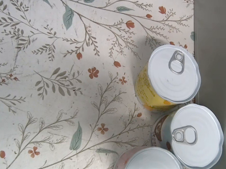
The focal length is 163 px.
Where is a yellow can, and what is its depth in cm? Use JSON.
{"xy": [172, 73], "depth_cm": 20.9}
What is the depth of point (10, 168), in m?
0.191
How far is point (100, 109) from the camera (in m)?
0.233
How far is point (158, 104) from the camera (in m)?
0.218
